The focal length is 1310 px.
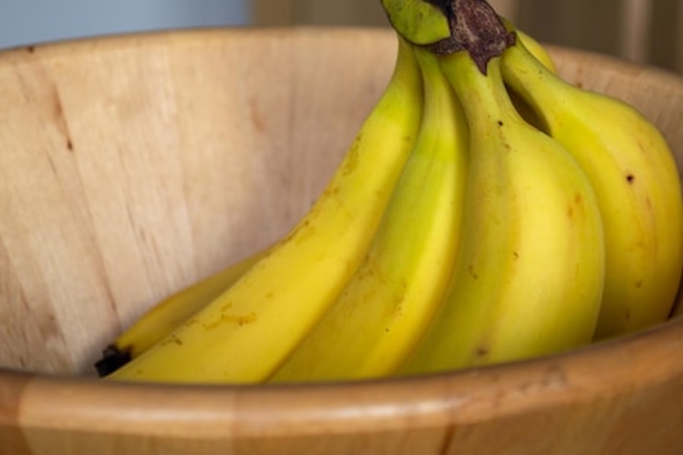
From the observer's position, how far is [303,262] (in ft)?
1.65

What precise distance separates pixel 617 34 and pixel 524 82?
1274mm

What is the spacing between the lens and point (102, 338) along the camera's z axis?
579 mm

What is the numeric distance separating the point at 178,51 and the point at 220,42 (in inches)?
0.8

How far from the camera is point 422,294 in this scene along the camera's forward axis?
0.45 metres

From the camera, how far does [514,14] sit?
3.46ft

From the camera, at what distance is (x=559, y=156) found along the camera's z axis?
45 cm

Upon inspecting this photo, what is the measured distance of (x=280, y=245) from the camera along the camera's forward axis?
1.69ft

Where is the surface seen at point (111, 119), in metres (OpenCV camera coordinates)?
(-0.10, -0.05, 0.60)

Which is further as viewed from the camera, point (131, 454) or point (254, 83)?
point (254, 83)

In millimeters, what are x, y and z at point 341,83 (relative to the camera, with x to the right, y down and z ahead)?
(0, -69, 628)

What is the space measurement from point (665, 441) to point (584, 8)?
143cm

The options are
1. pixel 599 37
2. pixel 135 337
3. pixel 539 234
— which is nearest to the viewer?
pixel 539 234

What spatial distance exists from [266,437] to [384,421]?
2cm

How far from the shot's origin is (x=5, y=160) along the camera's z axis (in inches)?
22.1

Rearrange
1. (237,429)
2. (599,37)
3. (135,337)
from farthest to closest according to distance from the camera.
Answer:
(599,37), (135,337), (237,429)

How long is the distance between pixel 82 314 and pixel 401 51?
19cm

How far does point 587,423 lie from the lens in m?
0.28

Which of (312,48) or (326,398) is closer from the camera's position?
(326,398)

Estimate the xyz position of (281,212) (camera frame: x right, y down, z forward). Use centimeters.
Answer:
(-3, -1, 63)

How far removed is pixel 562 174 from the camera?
44 cm

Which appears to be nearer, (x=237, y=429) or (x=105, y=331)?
(x=237, y=429)

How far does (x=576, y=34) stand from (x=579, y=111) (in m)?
1.23
